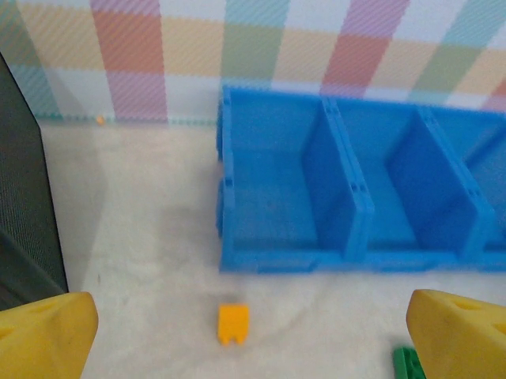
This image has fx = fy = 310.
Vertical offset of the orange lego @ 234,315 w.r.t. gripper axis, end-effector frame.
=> Down: 0.192 m
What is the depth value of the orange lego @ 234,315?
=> Roughly 0.329 m
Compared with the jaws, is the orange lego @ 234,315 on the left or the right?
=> Left
